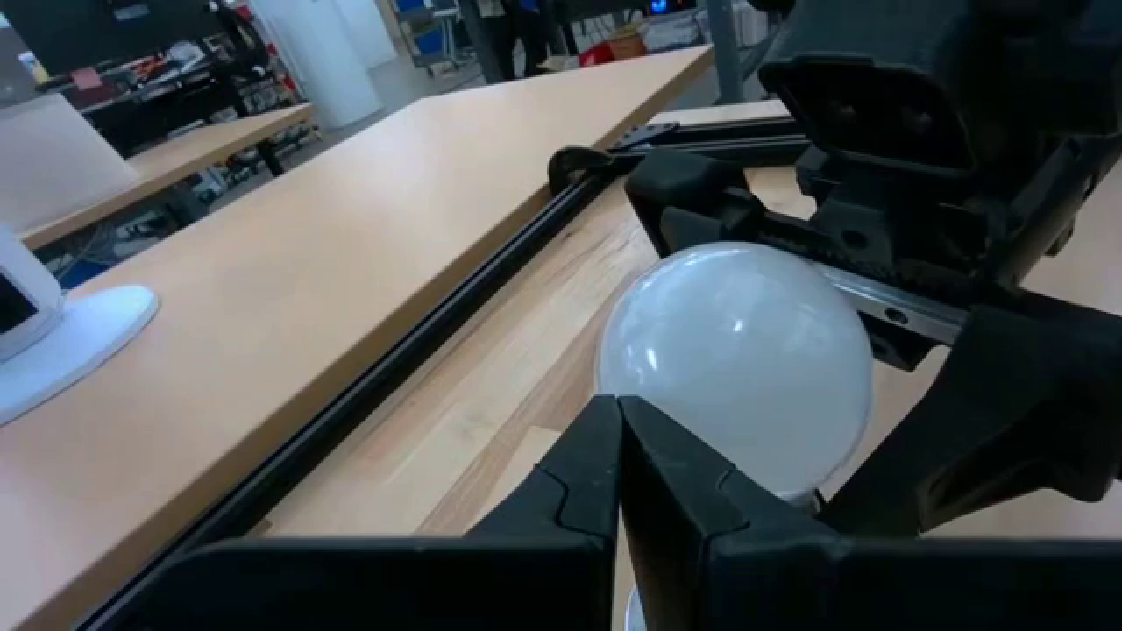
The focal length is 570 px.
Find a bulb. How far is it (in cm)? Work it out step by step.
Position in the image: (733, 342)
Edges: (633, 286), (865, 421)
Span in pixels = √((865 - 633)² + (421 - 286)²) = 268 px
Actual span ≈ 6.0 cm
Distance from the camera = focal length × actual span / span in pixels = 570 × 6.0 / 268 = 12.8 cm
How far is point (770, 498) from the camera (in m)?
0.066
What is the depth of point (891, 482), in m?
0.127
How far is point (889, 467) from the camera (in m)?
0.129
